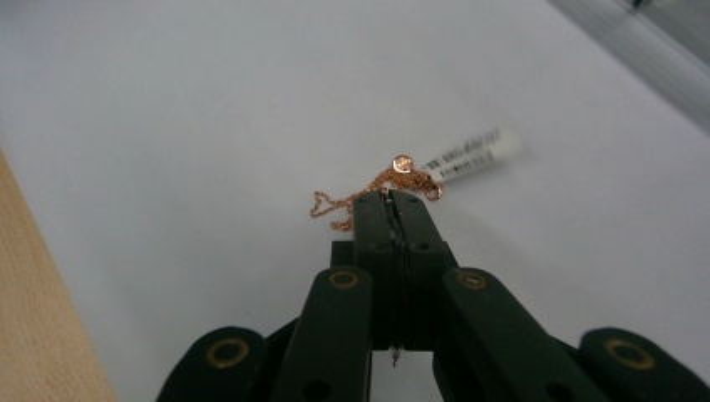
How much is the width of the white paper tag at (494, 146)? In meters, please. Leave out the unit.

0.012

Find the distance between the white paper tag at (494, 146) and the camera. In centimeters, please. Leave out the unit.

12.9

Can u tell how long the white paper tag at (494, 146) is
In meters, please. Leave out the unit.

0.035

